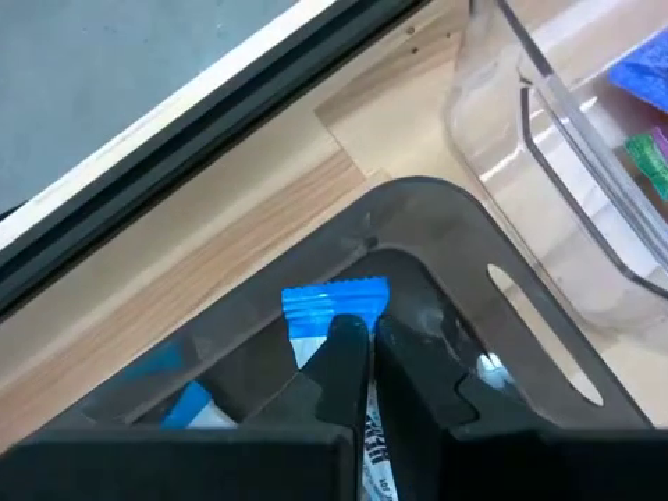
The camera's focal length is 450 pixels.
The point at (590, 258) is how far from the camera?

~21.2cm

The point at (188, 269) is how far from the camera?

~21.7cm

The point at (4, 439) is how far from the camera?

~21.1cm

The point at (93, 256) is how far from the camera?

~21.8cm

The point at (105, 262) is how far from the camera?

~21.8cm

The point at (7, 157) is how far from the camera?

~108.0cm

